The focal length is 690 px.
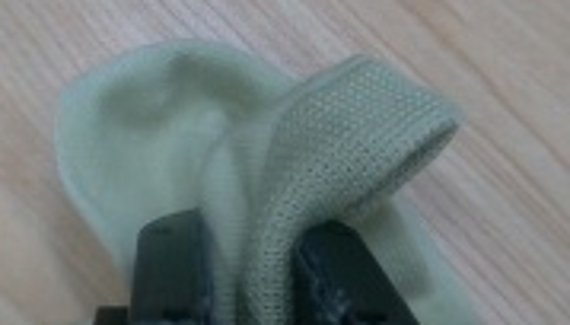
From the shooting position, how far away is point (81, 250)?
11.9 centimetres

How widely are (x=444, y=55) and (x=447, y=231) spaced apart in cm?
3.9

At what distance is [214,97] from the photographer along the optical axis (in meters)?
0.107

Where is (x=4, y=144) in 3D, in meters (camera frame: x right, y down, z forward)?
(-0.053, -0.004, 0.126)

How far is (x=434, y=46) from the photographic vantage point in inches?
5.99

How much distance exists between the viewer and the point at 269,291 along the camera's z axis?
0.087m

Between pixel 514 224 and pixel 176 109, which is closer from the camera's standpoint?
pixel 176 109

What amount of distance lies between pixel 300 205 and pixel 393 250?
0.077 ft

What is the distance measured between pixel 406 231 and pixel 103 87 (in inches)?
2.04

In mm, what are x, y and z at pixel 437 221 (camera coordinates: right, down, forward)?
(28, 11, 134)

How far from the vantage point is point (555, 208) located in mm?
140

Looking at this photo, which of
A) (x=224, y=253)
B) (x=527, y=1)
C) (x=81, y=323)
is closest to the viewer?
(x=224, y=253)

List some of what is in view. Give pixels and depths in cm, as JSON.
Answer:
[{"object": "light green sock", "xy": [170, 129], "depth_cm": 10.4}, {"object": "ribbed cuff", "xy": [351, 129], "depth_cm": 9.1}]

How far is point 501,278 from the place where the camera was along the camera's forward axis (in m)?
0.131

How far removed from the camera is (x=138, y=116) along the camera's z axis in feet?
0.340

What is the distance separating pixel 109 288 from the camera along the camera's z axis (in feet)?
0.384

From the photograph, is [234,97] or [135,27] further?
[135,27]
